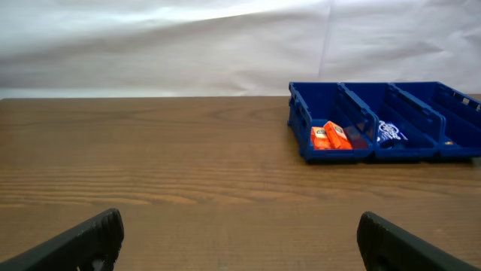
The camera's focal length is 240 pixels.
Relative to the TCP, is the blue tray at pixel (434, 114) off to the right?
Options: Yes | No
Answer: Yes
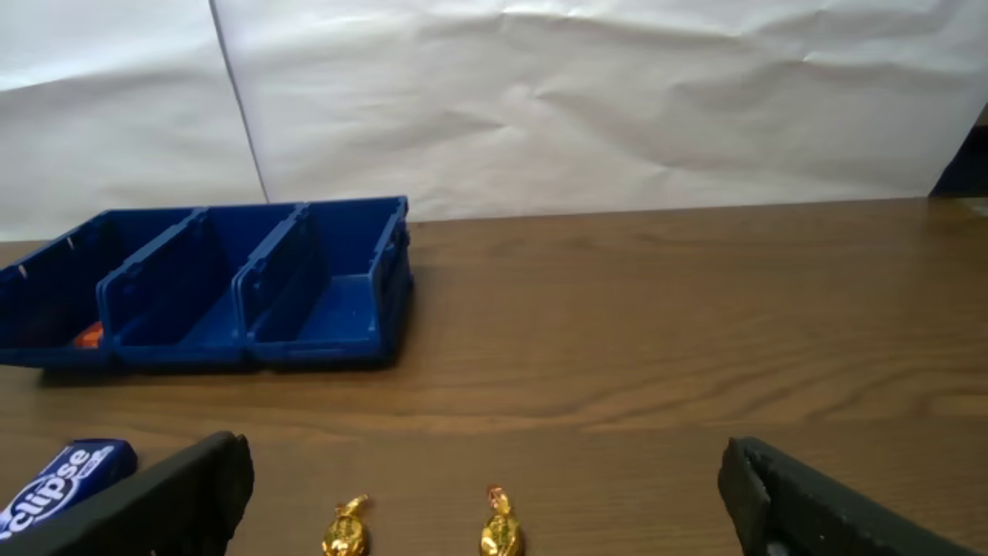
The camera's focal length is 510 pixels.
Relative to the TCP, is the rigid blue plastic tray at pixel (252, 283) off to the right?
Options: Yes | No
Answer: No
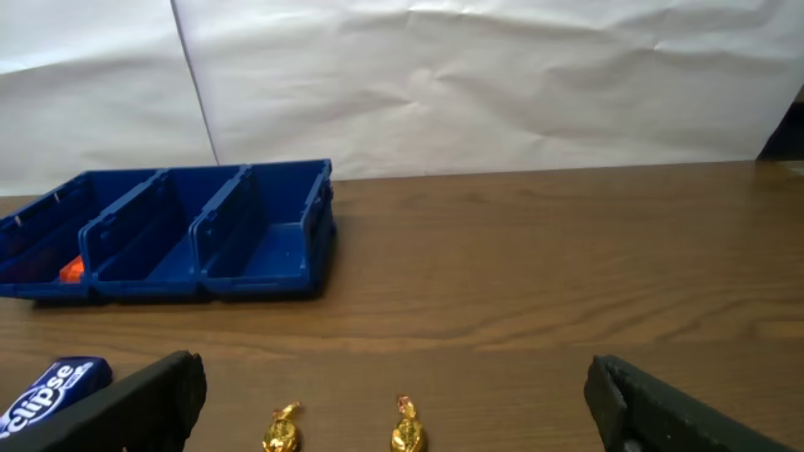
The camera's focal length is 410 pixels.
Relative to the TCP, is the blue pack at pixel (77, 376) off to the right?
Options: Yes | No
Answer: No
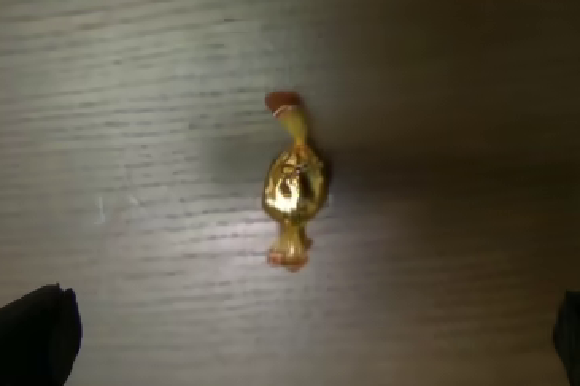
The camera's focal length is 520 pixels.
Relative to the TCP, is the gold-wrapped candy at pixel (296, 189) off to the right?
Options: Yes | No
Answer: No
